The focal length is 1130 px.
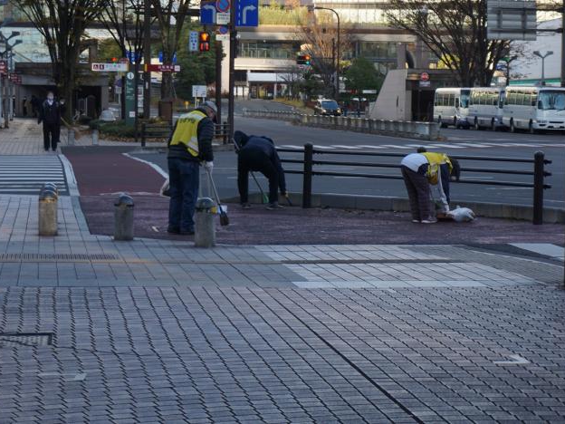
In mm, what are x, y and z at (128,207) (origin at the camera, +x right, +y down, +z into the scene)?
(-1949, -63, 14264)

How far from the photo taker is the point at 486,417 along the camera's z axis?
624 cm

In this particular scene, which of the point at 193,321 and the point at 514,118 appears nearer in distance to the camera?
the point at 193,321

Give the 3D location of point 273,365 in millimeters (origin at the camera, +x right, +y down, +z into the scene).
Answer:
(-57, 1008, 7430)

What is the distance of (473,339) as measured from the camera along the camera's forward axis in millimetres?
8429

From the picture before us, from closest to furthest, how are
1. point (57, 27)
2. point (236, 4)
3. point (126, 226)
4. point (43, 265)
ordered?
point (43, 265) < point (126, 226) < point (236, 4) < point (57, 27)

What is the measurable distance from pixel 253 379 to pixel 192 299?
9.72 ft

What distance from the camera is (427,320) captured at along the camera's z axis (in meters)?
9.19

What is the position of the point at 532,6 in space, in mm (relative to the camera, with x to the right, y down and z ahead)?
(7852, -6432, 35507)

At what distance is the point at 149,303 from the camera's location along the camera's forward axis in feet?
31.7

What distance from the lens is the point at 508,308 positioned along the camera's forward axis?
9838 millimetres

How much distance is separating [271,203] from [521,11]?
18.4 metres

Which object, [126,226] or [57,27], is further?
[57,27]

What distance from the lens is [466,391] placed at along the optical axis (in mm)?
6802

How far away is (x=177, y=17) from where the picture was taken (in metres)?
48.4

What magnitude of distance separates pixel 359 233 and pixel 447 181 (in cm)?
270

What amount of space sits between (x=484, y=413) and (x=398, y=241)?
8.99 m

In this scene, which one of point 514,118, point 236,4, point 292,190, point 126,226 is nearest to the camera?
point 126,226

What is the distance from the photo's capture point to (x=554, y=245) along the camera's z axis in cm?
1507

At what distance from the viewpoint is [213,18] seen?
138 feet

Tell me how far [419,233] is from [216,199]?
10.2 ft

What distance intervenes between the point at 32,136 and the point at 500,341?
1695 inches
